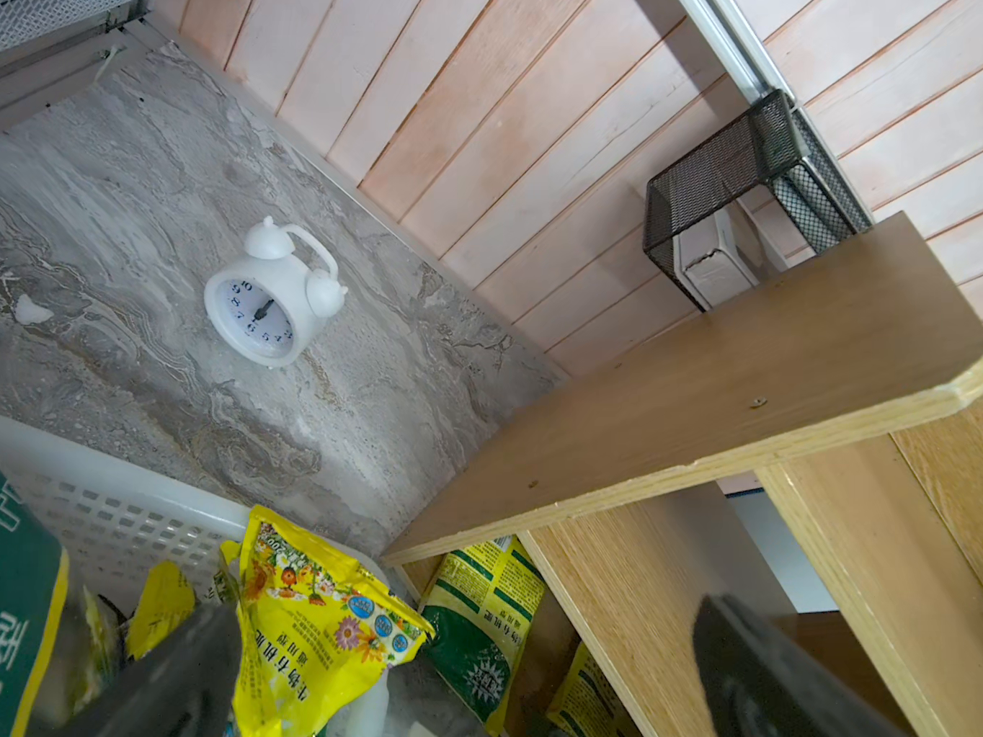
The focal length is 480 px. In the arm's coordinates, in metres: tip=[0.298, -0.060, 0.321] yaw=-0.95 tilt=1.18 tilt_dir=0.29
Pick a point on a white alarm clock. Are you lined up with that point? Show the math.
White alarm clock: at (275, 300)
Going straight down, the gripper lands at: (151, 666)
Error right in the image ≈ 0.000 m
Error up in the image ≈ 0.221 m
Image right, in the arm's axes = (cos(yaw), sin(yaw)) = (cos(-0.95), sin(-0.95)) = (0.582, -0.813)
Image up, in the arm's axes = (-sin(yaw), cos(yaw)) = (0.813, 0.582)
Move = error right * image right + error up * image up = 0.000 * (0.582, -0.813) + 0.221 * (0.813, 0.582) = (0.180, 0.129) m
Target = tip + move = (0.298, -0.060) + (0.180, 0.129) = (0.478, 0.069) m
Distance to move = sqrt(0.180^2 + 0.129^2) = 0.221 m
Lined up (within 0.02 m)? 0.221 >= 0.02, so no
